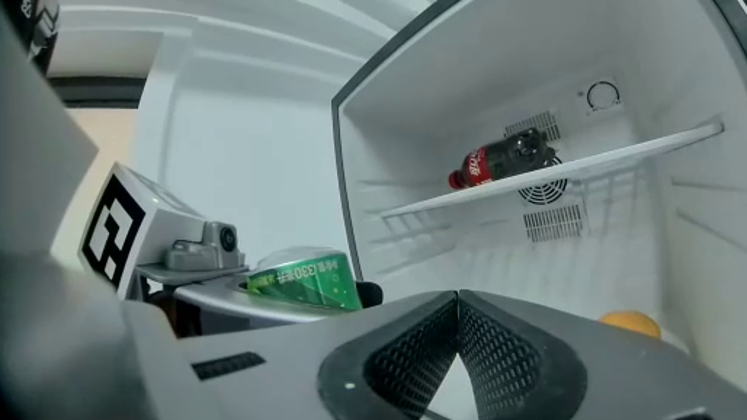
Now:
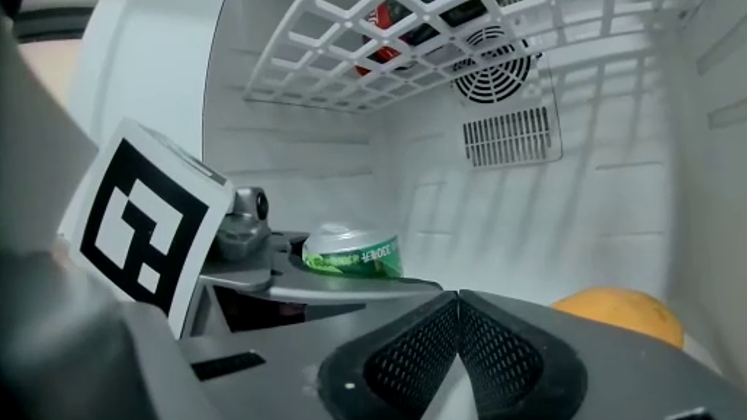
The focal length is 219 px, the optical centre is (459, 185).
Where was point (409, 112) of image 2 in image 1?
[481, 203]
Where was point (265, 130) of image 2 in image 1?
[396, 235]
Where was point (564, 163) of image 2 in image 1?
[591, 238]
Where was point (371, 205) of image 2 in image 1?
[458, 270]
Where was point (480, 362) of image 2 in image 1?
on the gripper
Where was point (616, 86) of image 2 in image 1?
[621, 191]
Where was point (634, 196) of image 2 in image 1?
[635, 255]
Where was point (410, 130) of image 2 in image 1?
[483, 216]
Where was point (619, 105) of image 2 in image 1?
[623, 202]
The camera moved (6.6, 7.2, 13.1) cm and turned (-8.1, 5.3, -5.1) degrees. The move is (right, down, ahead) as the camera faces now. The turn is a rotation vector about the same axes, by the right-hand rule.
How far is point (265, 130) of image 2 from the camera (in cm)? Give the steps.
In image 1: (396, 235)
Lens distortion: too large to triangulate
Estimated depth: about 16.8 cm
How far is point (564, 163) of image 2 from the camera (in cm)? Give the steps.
In image 1: (591, 238)
Lens distortion: too large to triangulate
Estimated depth: about 18.7 cm
